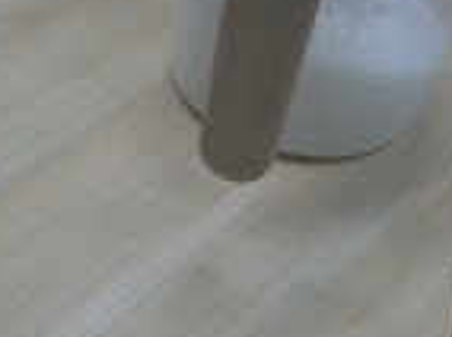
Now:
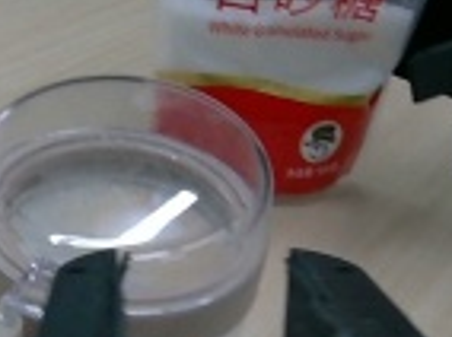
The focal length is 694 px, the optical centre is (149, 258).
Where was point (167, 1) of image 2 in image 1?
out of view
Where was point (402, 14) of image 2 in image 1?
out of view
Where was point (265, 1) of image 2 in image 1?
out of view
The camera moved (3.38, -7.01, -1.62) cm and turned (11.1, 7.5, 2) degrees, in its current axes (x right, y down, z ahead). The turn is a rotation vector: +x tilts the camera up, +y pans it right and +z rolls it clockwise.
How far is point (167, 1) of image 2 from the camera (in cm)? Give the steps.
Same point in image 1: out of view, so can't triangulate
Depth: about 30.2 cm
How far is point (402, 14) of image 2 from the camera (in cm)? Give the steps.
Same point in image 1: out of view, so can't triangulate
Depth: about 30.4 cm
